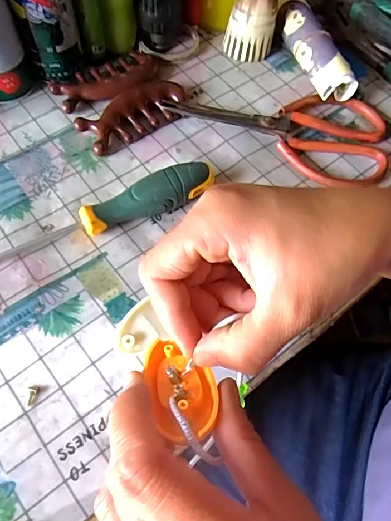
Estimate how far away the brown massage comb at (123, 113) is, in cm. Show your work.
Edges: (93, 145), (187, 94)
Real span ≈ 9.6 cm
Apparent span = √((187 - 93)² + (145 - 94)²) = 107 px
Focal length ≈ 400 px
Distance = focal length × real span / apparent span = 400 × 9.6 / 107 = 35.9 cm
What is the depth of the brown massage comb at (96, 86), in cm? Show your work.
Edges: (53, 94), (153, 57)
Real span ≈ 10.1 cm
Apparent span = √((153 - 53)² + (94 - 57)²) = 107 px
Distance = focal length × real span / apparent span = 400 × 10.1 / 107 = 37.8 cm
